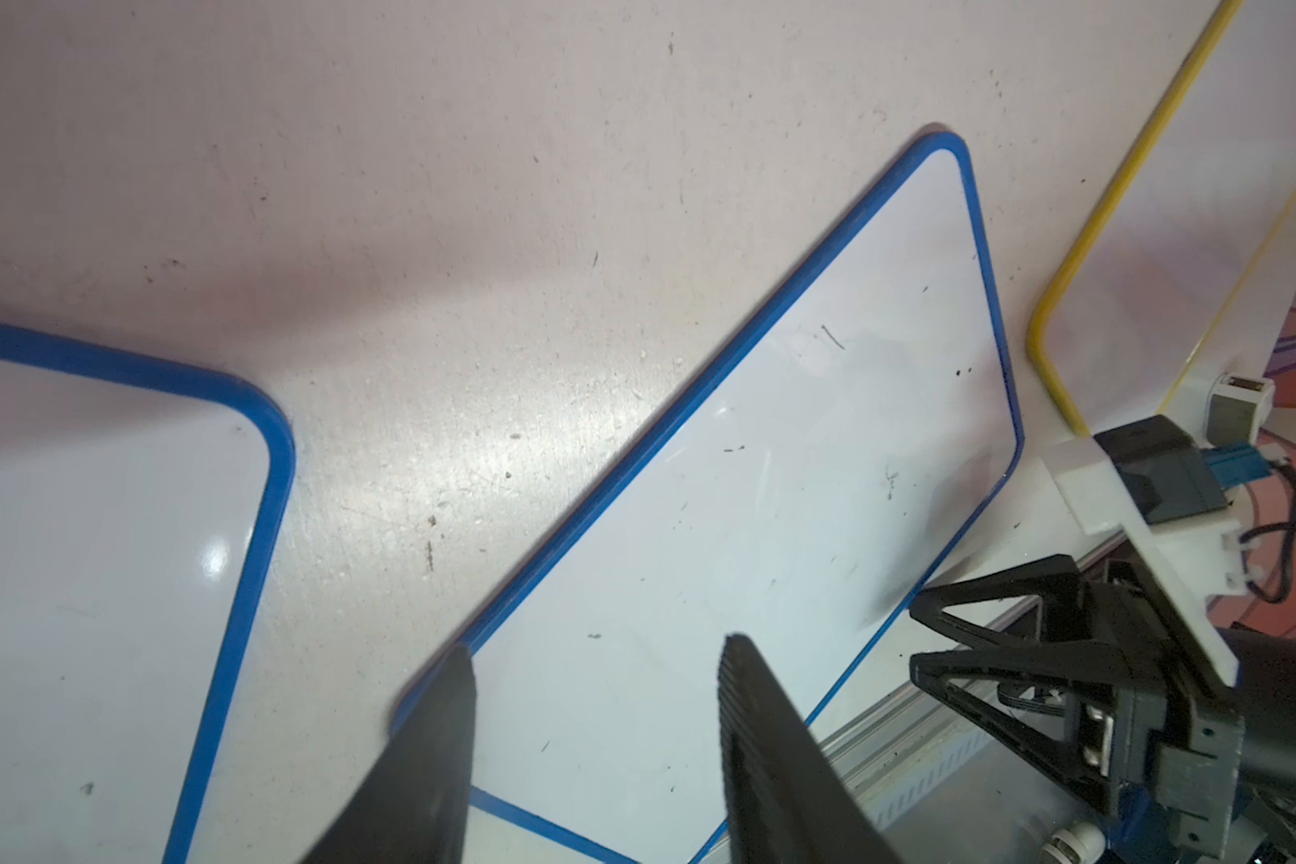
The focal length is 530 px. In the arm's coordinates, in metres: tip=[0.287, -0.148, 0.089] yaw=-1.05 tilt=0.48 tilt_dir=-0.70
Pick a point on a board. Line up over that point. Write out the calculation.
Board: at (1167, 284)
Going straight down, the gripper lands at: (466, 480)
Gap right in the picture ≈ 0.443 m
Gap up in the picture ≈ 0.028 m
Picture right, in the arm's axes = (cos(yaw), sin(yaw)) = (cos(-1.05), sin(-1.05)) = (0.498, -0.867)
Picture up, in the arm's axes = (-sin(yaw), cos(yaw)) = (0.867, 0.498)
Move = gap right × picture right + gap up × picture up = 0.443 × (0.498, -0.867) + 0.028 × (0.867, 0.498) = (0.245, -0.370) m
New position = tip + move = (0.287, -0.148) + (0.245, -0.370) = (0.532, -0.518) m
Length of the move = √(0.245² + (-0.370)²) = 0.444 m
Already lined up (within 0.02 m)? 0.444 ≥ 0.02, so no
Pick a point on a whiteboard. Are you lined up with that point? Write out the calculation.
Whiteboard: at (795, 494)
Going straight down, the gripper lands at: (466, 480)
Gap right in the picture ≈ 0.143 m
Gap up in the picture ≈ -0.038 m
Picture right, in the arm's axes = (cos(yaw), sin(yaw)) = (cos(-1.05), sin(-1.05)) = (0.498, -0.867)
Picture up, in the arm's axes = (-sin(yaw), cos(yaw)) = (0.867, 0.498)
Move = gap right × picture right + gap up × picture up = 0.143 × (0.498, -0.867) + (-0.038) × (0.867, 0.498) = (0.038, -0.143) m
New position = tip + move = (0.287, -0.148) + (0.038, -0.143) = (0.325, -0.291) m
Length of the move = √(0.038² + (-0.143)²) = 0.148 m
Lined up (within 0.02 m)? 0.148 ≥ 0.02, so no
